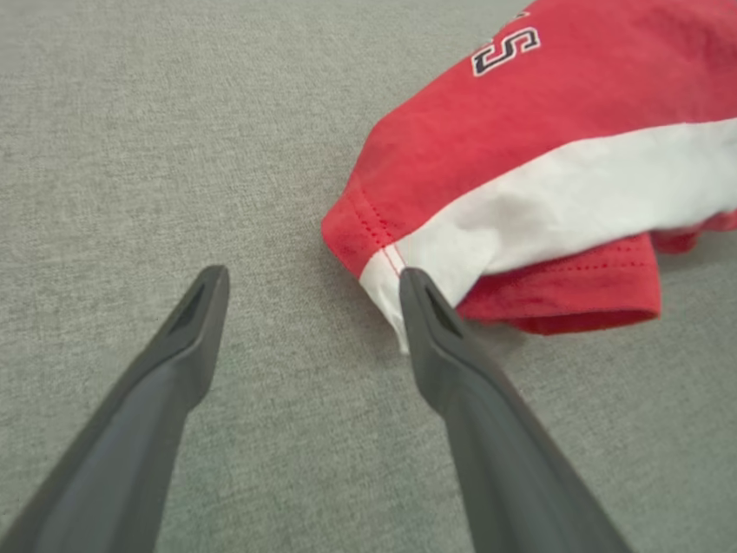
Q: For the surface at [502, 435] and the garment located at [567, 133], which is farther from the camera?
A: the garment located at [567, 133]
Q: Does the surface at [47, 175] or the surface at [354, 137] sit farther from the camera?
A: the surface at [354, 137]
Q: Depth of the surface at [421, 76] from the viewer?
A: 24.2cm
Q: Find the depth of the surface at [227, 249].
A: 14.0cm
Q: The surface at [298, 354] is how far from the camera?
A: 13.1cm
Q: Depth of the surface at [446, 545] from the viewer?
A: 12.4cm
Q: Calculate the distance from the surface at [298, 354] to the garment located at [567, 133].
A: 10.5cm
